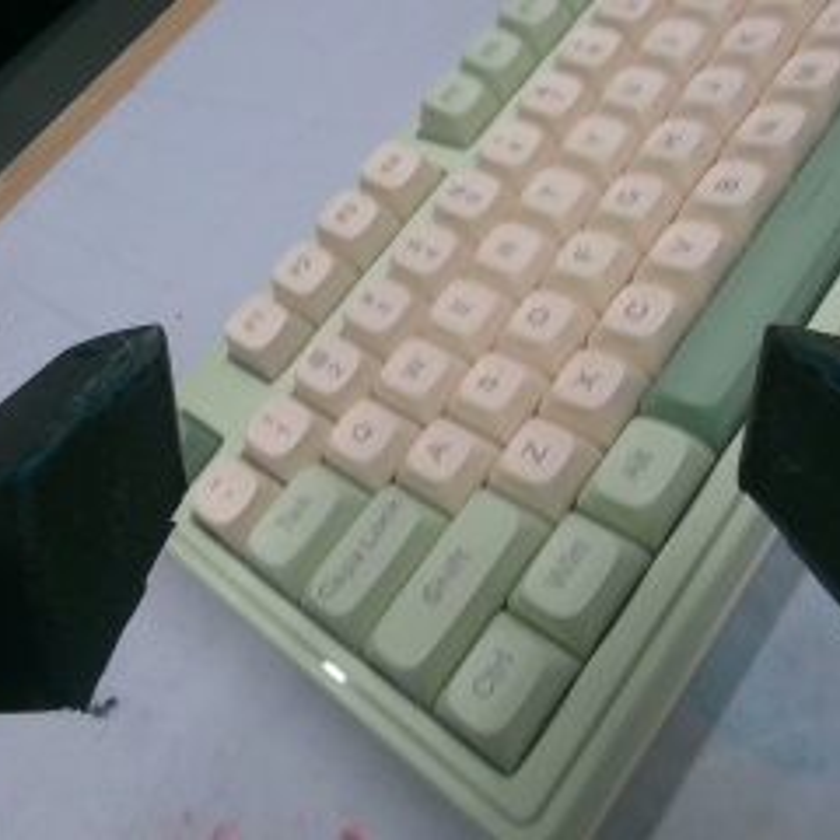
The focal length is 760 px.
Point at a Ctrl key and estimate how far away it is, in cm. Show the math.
Position in the image: (512, 677)
Opposite edges: (470, 745), (542, 637)
Size in the image = sqrt((542 - 470)^2 + (745 - 637)^2) = 130 px
Physical size ≈ 2.2 cm
Distance from the camera = focal length * physical size / size in the image = 760 * 2.2 / 130 = 12.9 cm
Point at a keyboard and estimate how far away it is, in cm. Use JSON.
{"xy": [677, 173], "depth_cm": 17.7}
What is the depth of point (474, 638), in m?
0.14
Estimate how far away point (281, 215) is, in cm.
28.2
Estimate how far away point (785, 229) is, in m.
0.16
